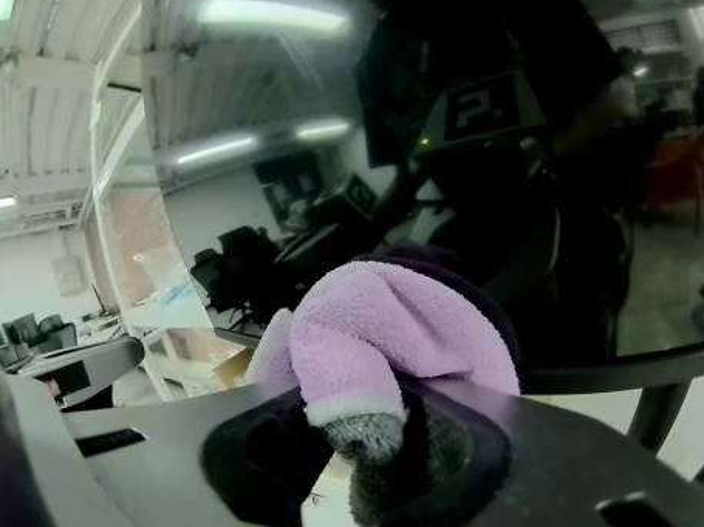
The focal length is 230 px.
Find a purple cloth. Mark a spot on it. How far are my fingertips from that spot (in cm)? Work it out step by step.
Where the fingertips would meet: pixel (349, 361), depth ≈ 10.7 cm
Purple cloth: pixel (373, 322), depth ≈ 8.0 cm
Ahead = object depth - fingertip depth = 8.0 - 10.7 = -2.7 cm
Right of the fingertips ≈ 1.0 cm
Down from the fingertips ≈ -2.8 cm
Total distance = sqrt(ahead^2 + right^2 + down^2) = sqrt((-2.7)^2 + 1.0^2 + (-2.8)^2) = 4.0 cm
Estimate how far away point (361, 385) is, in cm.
7.0
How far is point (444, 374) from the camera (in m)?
0.08
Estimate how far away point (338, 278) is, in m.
0.09
